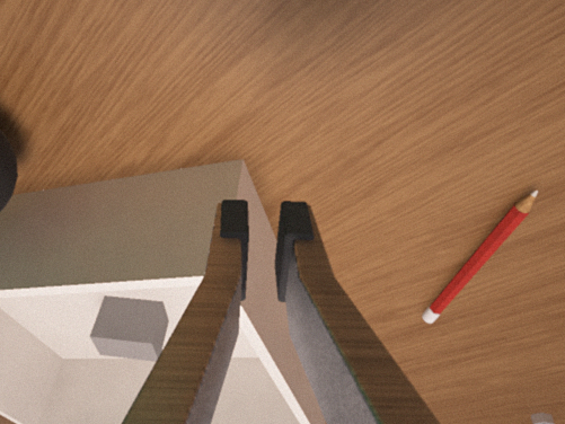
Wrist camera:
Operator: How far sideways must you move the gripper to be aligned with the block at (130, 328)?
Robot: left 8.7 cm
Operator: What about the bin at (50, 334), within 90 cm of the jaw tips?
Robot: yep
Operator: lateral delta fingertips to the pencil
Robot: right 13.8 cm
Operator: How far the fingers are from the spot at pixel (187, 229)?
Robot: 9.9 cm
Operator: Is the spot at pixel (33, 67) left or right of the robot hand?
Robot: left
